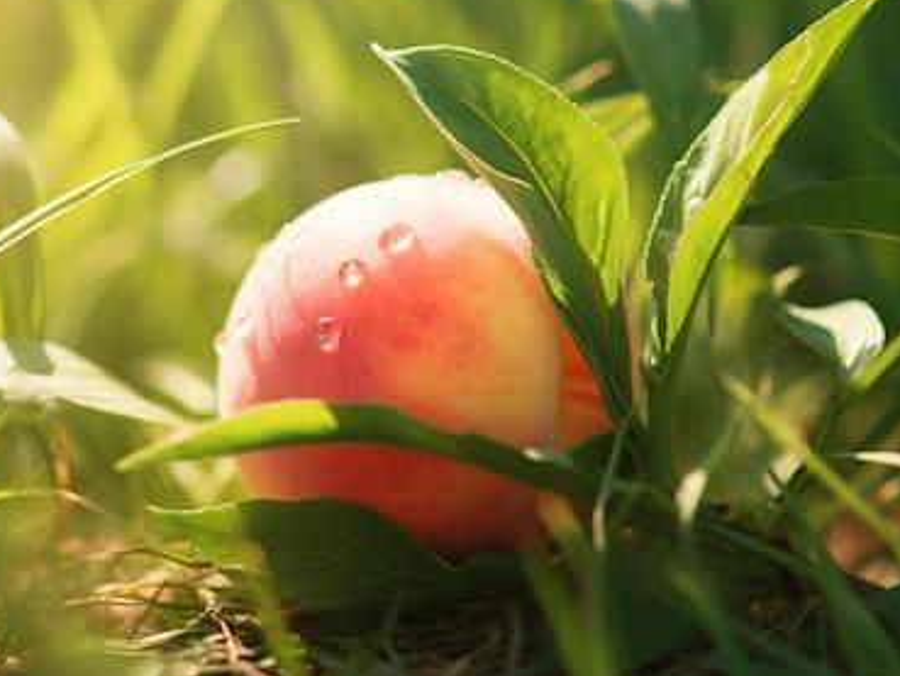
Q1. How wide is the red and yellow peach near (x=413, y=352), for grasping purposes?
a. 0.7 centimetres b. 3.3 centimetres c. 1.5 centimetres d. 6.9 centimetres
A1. d

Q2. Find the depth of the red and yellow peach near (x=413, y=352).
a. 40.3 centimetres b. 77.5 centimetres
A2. a

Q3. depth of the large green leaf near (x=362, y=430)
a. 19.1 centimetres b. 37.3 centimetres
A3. b

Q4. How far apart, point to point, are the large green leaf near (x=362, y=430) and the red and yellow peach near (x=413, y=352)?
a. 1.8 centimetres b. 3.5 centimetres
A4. b

